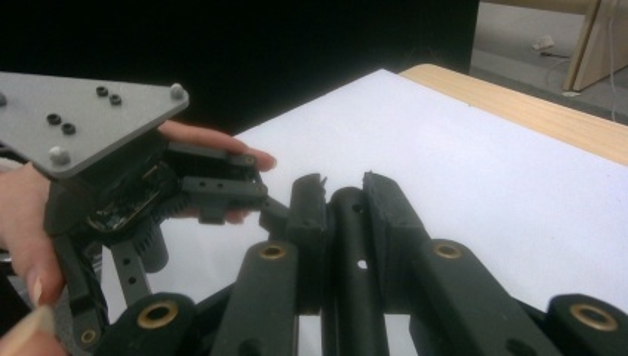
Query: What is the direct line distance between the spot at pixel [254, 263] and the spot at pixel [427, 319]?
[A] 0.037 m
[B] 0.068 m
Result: [A] 0.037 m
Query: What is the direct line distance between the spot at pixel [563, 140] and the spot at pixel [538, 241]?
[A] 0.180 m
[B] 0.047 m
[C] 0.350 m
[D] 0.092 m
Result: [A] 0.180 m
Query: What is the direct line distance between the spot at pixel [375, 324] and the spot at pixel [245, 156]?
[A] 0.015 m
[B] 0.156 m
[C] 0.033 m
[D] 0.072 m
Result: [B] 0.156 m
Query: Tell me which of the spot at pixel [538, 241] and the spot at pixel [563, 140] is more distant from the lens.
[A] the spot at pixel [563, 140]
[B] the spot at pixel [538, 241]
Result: [A] the spot at pixel [563, 140]
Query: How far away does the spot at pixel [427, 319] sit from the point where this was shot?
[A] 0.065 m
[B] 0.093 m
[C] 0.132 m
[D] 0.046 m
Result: [A] 0.065 m
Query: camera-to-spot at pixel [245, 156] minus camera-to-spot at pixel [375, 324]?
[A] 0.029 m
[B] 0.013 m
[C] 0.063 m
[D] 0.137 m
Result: [D] 0.137 m
